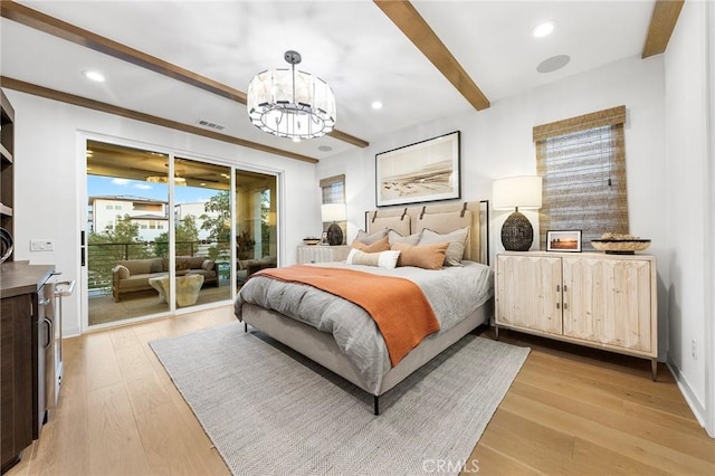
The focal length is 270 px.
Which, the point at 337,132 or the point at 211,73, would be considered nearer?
the point at 211,73

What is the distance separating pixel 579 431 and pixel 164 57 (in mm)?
4058

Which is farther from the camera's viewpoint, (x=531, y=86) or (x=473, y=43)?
(x=531, y=86)

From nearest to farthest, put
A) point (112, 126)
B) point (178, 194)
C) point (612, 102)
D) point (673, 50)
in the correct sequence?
point (673, 50) < point (612, 102) < point (112, 126) < point (178, 194)

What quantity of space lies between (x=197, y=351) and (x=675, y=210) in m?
4.21

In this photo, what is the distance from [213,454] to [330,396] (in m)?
0.73

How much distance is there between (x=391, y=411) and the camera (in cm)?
170

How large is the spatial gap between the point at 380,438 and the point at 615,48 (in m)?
3.56

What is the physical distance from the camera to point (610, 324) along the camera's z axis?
218 centimetres

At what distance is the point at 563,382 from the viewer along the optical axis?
79.3 inches

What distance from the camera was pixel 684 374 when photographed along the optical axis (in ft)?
6.24

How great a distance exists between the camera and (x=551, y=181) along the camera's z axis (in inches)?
113

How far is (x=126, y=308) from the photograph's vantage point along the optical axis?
12.0 feet

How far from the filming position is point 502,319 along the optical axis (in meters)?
2.77

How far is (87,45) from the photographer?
84.7 inches

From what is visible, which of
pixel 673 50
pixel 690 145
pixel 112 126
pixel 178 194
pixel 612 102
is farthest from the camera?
pixel 178 194

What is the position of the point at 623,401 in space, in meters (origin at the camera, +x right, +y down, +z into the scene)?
(1.74, 1.07, 1.78)

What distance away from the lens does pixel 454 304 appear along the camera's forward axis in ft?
7.57

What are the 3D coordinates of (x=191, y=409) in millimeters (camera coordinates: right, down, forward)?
(-1064, 1100, 1750)

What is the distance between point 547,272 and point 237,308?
3.17m

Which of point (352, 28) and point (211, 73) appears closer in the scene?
point (352, 28)

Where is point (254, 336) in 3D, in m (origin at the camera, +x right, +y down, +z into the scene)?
(-1.11, 1.06, 2.94)

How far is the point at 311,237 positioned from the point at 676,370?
4.99 meters
